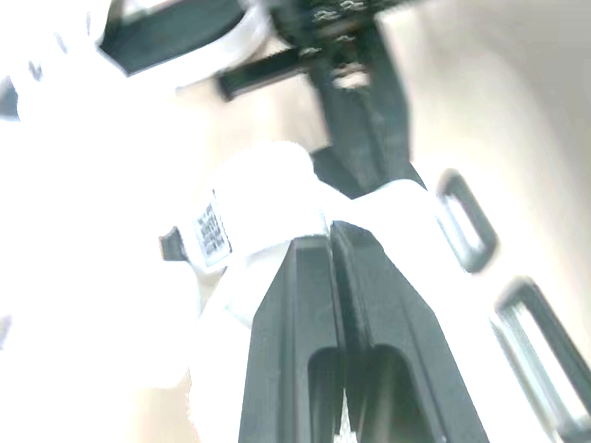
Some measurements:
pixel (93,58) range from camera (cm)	25
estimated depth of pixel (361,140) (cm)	13
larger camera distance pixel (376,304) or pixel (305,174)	pixel (305,174)
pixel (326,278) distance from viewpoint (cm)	7
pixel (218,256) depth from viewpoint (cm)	11
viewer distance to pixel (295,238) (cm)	9
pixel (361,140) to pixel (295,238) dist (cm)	6
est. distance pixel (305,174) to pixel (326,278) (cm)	4
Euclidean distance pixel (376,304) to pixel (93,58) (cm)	28
